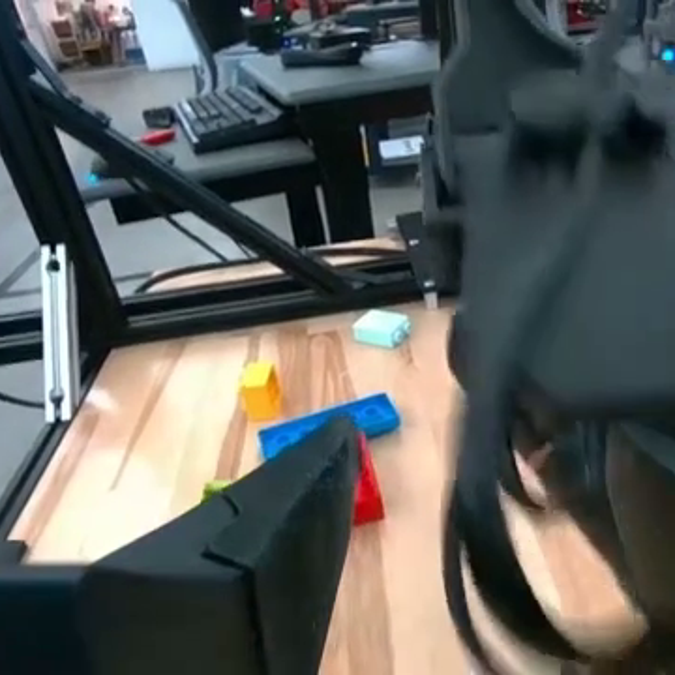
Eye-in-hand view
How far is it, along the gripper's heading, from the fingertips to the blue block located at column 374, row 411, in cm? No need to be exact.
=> 30 centimetres.
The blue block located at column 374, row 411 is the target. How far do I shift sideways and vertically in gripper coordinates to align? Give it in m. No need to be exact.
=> 0.05 metres left / 0.15 metres down.
